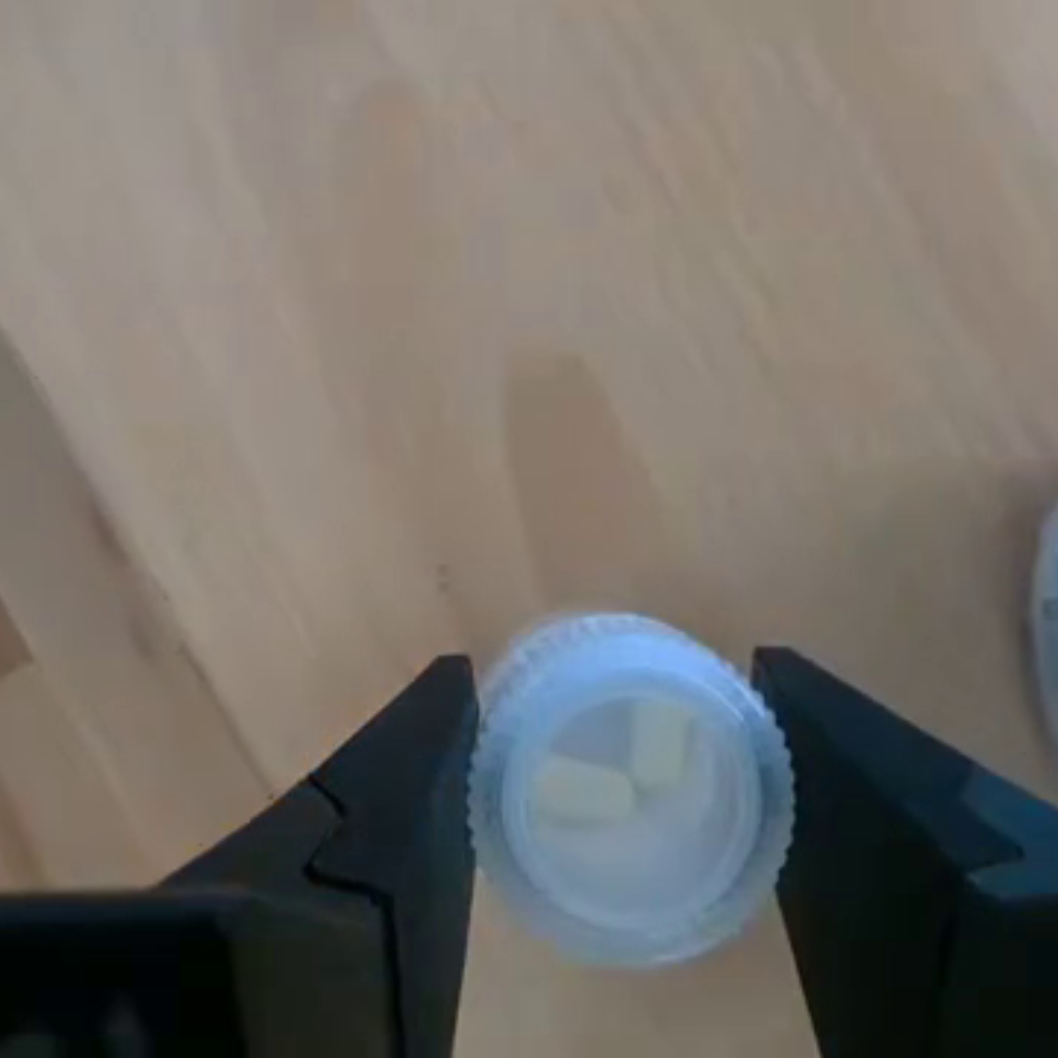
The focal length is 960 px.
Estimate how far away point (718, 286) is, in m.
0.155
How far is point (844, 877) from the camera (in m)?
0.076
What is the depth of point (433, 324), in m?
0.156
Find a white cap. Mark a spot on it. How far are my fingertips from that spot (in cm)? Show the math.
Where the fingertips would meet: at (616, 693), depth ~ 10.9 cm
White cap: at (630, 768), depth ~ 8.9 cm
Ahead = object depth - fingertip depth = 8.9 - 10.9 = -2.0 cm
Right of the fingertips ~ -0.1 cm
Down from the fingertips ~ 0.4 cm
Straight-line distance = sqrt(ahead**2 + right**2 + down**2) = sqrt((-2.0)**2 + (-0.1)**2 + 0.4**2) = 2.0 cm
